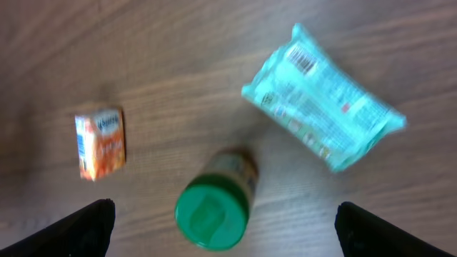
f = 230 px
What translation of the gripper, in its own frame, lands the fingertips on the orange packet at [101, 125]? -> left: 143 mm; down: 35 mm; forward: 166 mm
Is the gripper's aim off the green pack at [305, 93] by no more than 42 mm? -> no
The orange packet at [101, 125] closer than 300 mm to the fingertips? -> yes
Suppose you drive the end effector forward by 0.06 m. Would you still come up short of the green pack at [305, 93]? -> yes
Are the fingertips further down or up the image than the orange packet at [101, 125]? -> down
